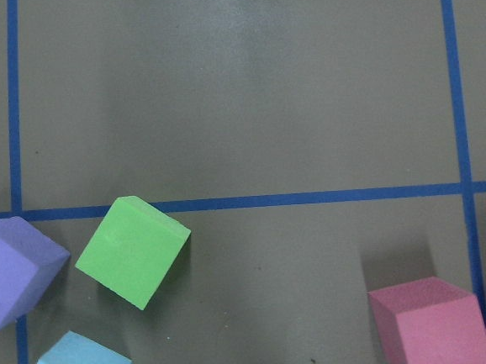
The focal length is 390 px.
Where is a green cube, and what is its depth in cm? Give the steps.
Pixel: (131, 250)
Endpoints: (98, 227), (166, 270)
Size in the image = √((166 - 98)² + (270 - 227)²) = 80 px
True size ≈ 5.9 cm
Depth = focal length · true size / size in the image = 390 · 5.9 / 80 = 28.8 cm
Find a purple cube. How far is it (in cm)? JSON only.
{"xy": [7, 265], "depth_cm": 29.0}
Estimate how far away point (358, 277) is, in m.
0.34
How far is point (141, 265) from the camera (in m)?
0.28
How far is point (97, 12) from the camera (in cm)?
35.9
